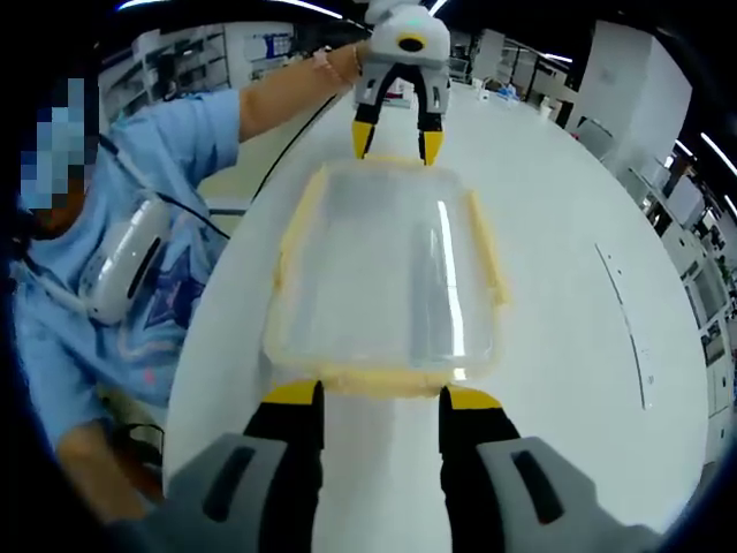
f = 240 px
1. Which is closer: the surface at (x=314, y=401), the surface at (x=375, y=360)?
The surface at (x=314, y=401).
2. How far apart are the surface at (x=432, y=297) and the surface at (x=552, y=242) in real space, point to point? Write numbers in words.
Twenty-four centimetres.
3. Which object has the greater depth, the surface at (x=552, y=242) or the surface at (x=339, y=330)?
The surface at (x=552, y=242).
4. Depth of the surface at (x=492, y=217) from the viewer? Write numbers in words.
Thirty-one centimetres.
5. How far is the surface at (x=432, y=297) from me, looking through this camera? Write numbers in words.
Twenty-one centimetres.
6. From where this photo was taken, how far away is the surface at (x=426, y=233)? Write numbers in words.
Twenty-four centimetres.
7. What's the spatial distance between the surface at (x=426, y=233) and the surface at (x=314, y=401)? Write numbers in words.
Twenty centimetres.
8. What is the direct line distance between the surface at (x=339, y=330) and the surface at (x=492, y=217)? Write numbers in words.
Twenty-six centimetres.
